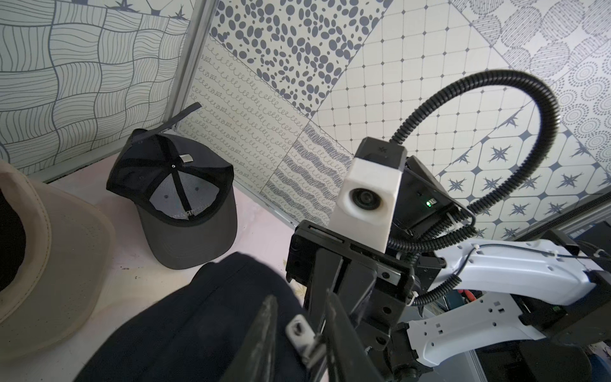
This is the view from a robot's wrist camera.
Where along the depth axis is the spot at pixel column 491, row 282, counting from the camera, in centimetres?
27.3 centimetres.
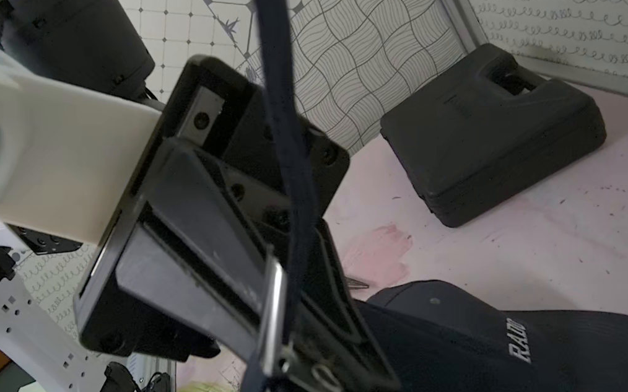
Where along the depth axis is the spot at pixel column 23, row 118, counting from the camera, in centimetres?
9.6 centimetres.
